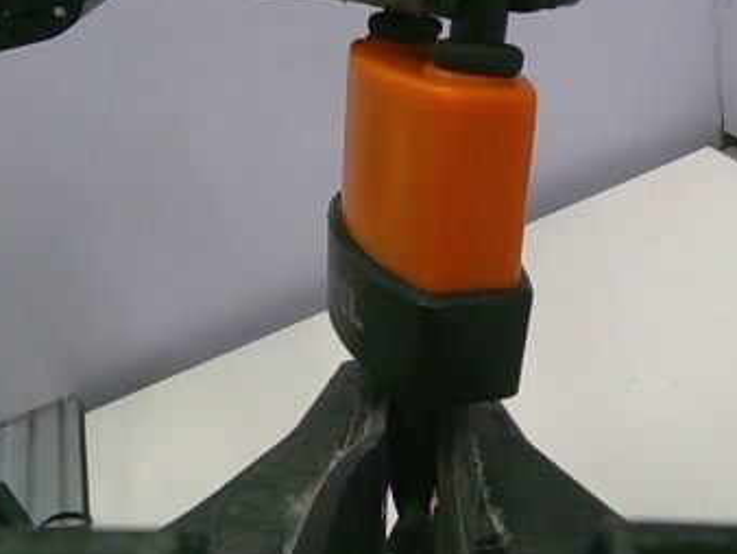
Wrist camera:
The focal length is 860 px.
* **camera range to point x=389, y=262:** 112mm
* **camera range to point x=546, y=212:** 915mm
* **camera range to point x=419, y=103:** 103mm
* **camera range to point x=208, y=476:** 701mm
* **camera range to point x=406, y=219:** 108mm
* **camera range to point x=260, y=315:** 868mm
